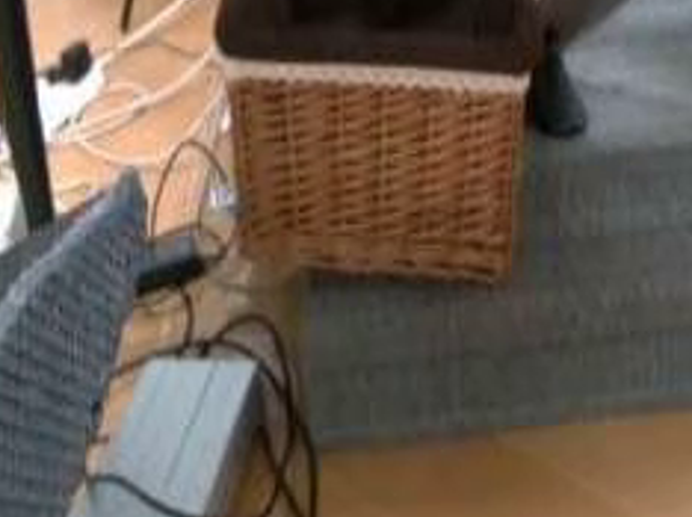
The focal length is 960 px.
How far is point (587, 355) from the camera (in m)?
1.00
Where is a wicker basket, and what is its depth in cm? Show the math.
Pixel: (377, 166)
Edges: (237, 160), (517, 179)
Span in pixels = √((517 − 237)² + (179 − 160)²) = 281 px
True span ≈ 28.5 cm
Depth = focal length × true span ÷ span in pixels = 960 × 28.5 ÷ 281 = 97.4 cm
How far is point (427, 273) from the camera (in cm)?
102.2
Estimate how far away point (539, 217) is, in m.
1.11
